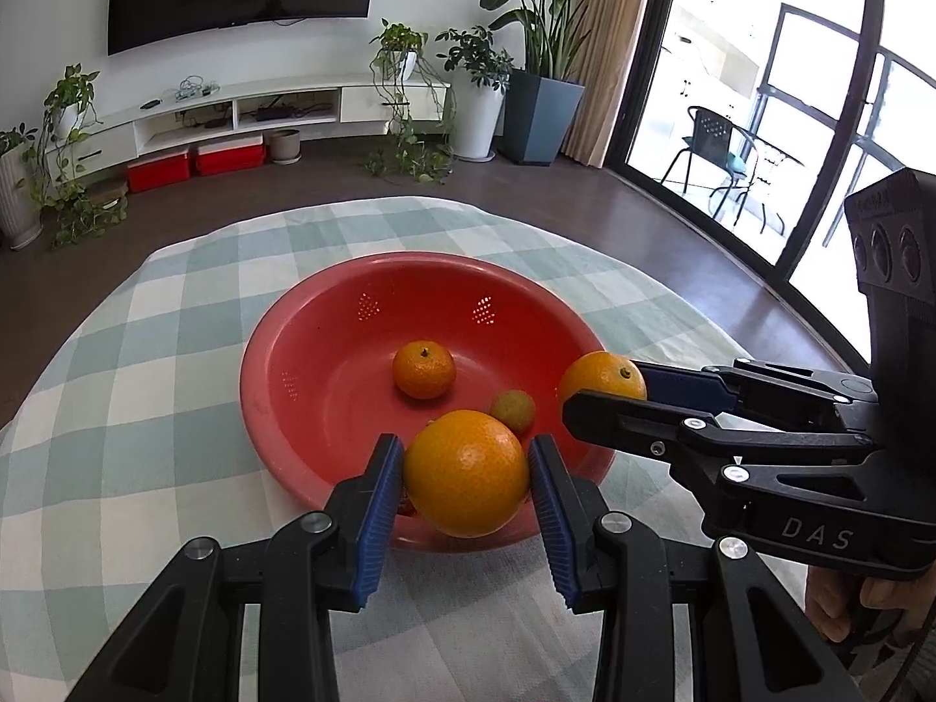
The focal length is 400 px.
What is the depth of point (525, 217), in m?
1.615
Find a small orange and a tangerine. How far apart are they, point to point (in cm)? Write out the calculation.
Small orange: at (464, 472), depth ≈ 10.3 cm
Tangerine: at (605, 371), depth ≈ 14.3 cm
Difference across the image ≈ 5.7 cm
Depth difference = 14.3 - 10.3 = 4.0 cm
Straight-line distance = √(difference across the image² + depth difference²) = √(5.7² + 4.0²) = 7.0 cm
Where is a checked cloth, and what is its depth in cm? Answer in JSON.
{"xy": [164, 468], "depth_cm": 17.3}
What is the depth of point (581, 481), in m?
0.096
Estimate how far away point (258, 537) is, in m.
0.164
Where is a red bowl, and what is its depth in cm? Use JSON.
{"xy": [320, 395], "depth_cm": 22.4}
